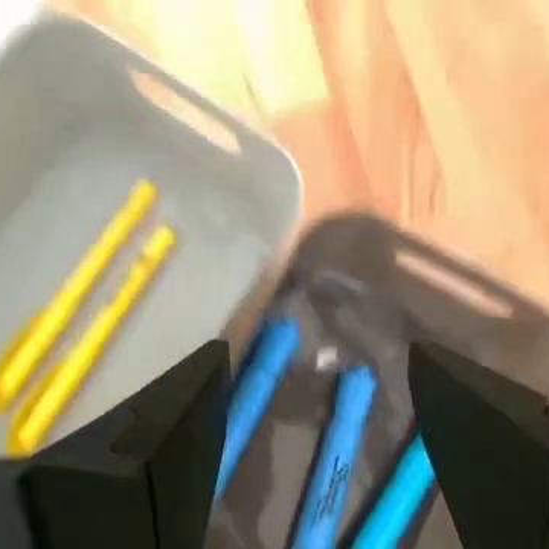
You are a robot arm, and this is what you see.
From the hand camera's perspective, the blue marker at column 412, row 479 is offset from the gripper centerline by 4.7 in down.
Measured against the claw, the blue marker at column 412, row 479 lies right.
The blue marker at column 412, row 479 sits 9.5 in from the camera.
